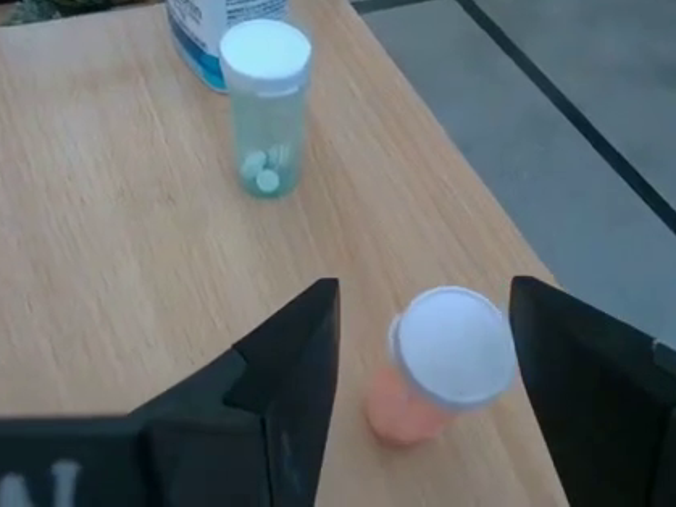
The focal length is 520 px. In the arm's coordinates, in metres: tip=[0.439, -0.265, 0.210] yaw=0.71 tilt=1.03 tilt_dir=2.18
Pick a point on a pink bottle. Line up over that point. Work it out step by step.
Pink bottle: pixel (431, 365)
Spot straight below the gripper: (426, 316)
Error right in the image: about 0.000 m
Error up in the image: about -0.011 m
Image right, in the arm's axes = (cos(yaw), sin(yaw)) = (cos(0.71), sin(0.71)) = (0.758, 0.652)
Image up, in the arm's axes = (-sin(yaw), cos(yaw)) = (-0.652, 0.758)
Move = error right * image right + error up * image up = 0.000 * (0.758, 0.652) + (-0.011) * (-0.652, 0.758) = (0.007, -0.008) m
Target = tip + move = (0.439, -0.265) + (0.007, -0.008) = (0.446, -0.273) m
Distance to move = sqrt(0.007^2 + (-0.008)^2) = 0.011 m
Lined up to begin with (within 0.02 m)? 0.011 < 0.02, so yes
